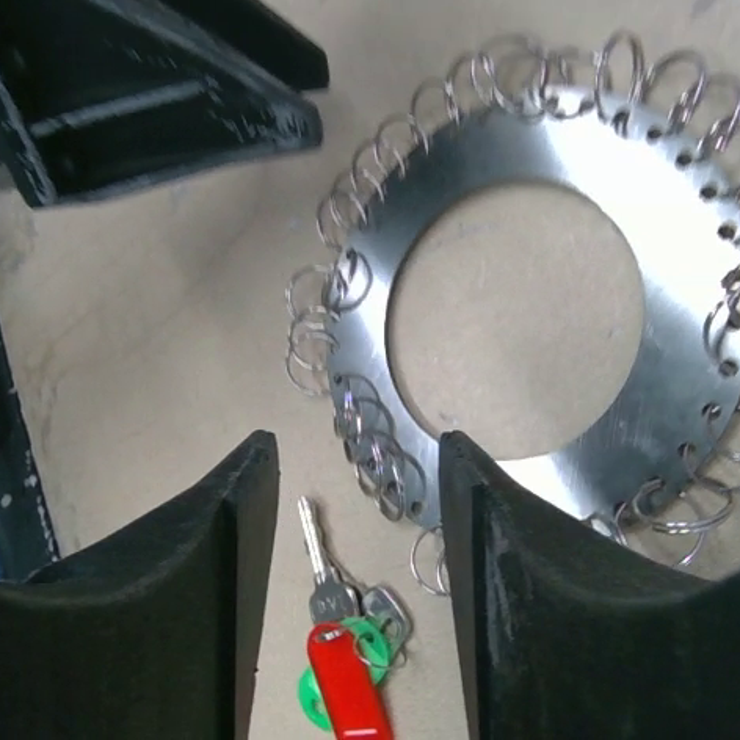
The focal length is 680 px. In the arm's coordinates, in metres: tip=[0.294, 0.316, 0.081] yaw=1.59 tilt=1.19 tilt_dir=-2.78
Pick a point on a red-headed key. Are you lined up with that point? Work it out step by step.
Red-headed key: pixel (355, 707)
Where the gripper would land if lowered straight down: (514, 456)
Gap right in the image ≈ -0.059 m
Gap up in the image ≈ -0.081 m
Image right, in the arm's axes = (cos(yaw), sin(yaw)) = (cos(1.59), sin(1.59)) = (-0.019, 1.000)
Image up, in the arm's axes = (-sin(yaw), cos(yaw)) = (-1.000, -0.019)
Move = gap right × image right + gap up × image up = -0.059 × (-0.019, 1.000) + (-0.081) × (-1.000, -0.019) = (0.082, -0.057) m
Target = tip + move = (0.294, 0.316) + (0.082, -0.057) = (0.376, 0.259) m
Length of the move = √(0.082² + (-0.057)²) = 0.100 m
Lined up (within 0.02 m)? 0.100 ≥ 0.02, so no
